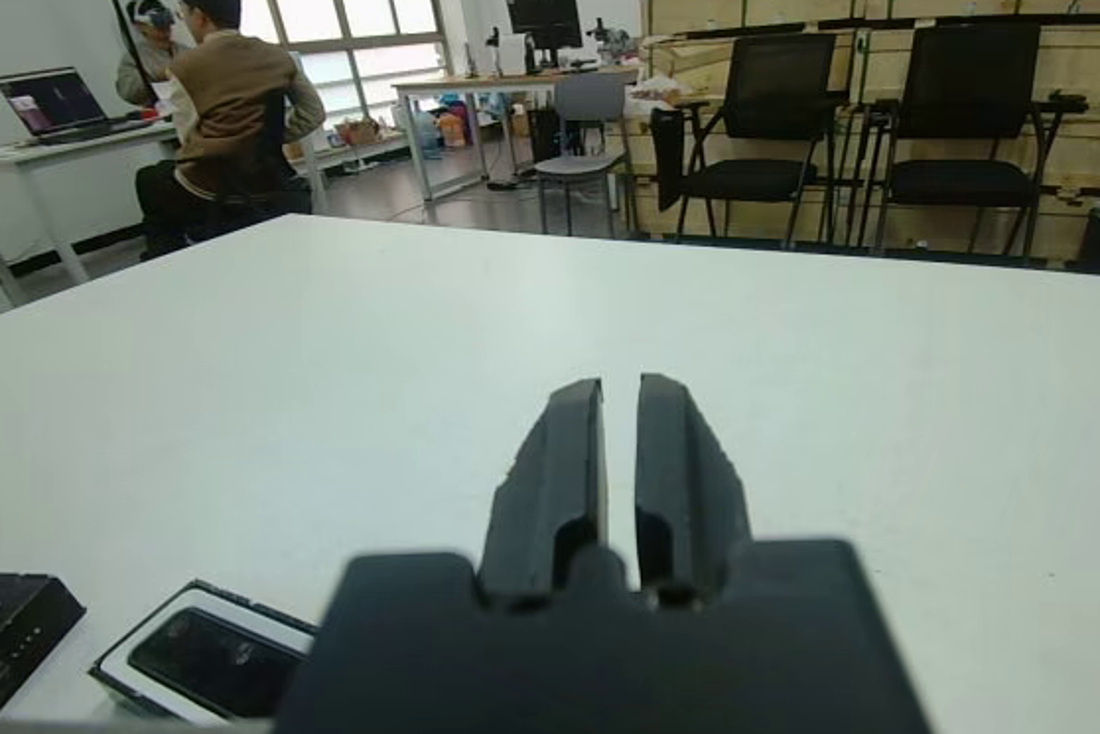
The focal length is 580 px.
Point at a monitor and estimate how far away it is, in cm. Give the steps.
Location: (52, 99)
Opposite edges: (45, 71), (57, 129)
Size in pixels = sqrt((57 - 45)**2 + (129 - 71)**2) = 59 px
True size ~ 24.1 cm
Distance from the camera = focal length * true size / size in pixels = 580 * 24.1 / 59 = 236.9 cm
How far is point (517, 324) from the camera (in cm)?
51.2
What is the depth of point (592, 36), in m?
3.730
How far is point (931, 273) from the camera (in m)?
0.530
